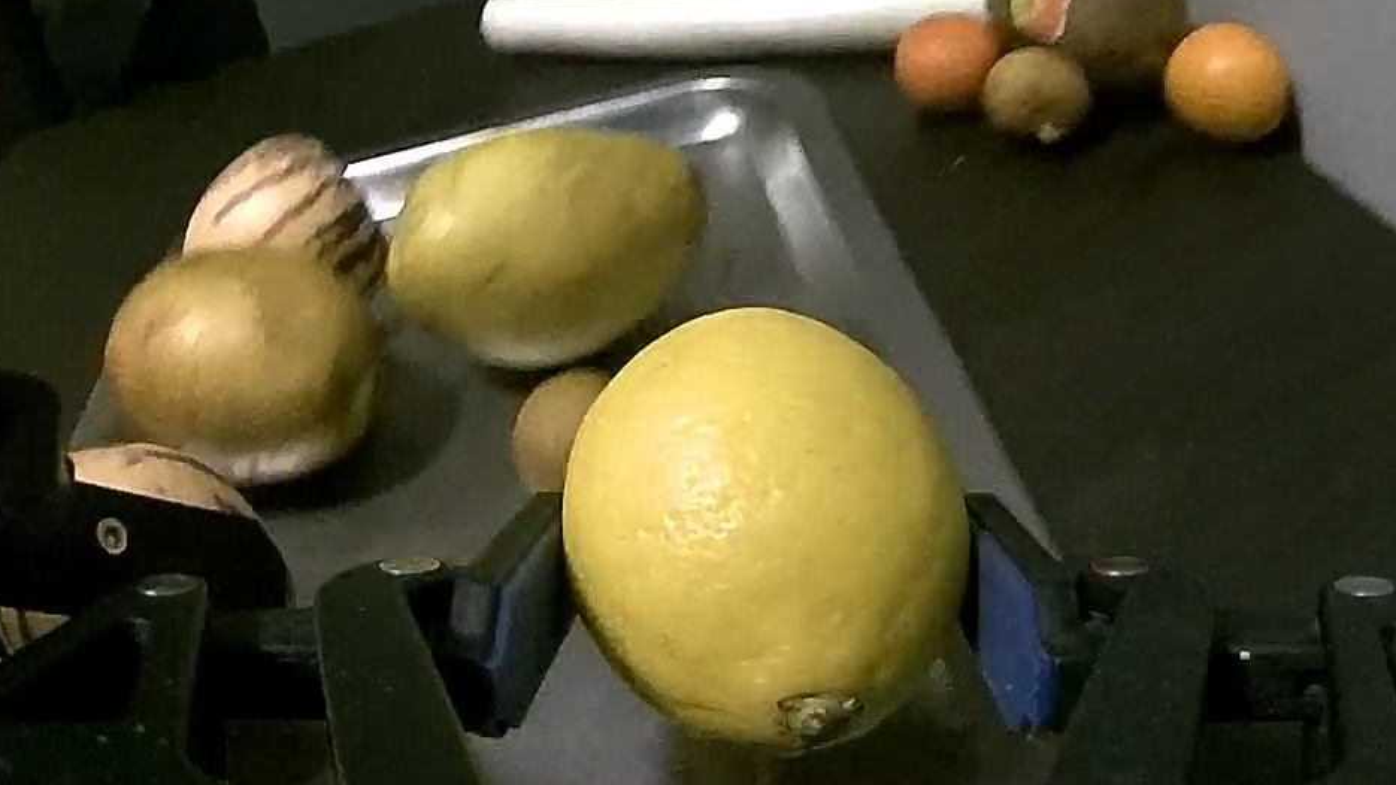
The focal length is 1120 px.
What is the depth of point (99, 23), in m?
1.412
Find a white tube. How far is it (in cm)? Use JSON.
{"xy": [799, 18], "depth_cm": 37.2}
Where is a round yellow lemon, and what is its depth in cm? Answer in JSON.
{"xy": [766, 538], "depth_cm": 11.1}
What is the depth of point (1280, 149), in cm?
29.0
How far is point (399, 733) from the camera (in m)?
0.068
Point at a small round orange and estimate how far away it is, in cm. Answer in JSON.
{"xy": [1231, 87], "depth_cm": 27.8}
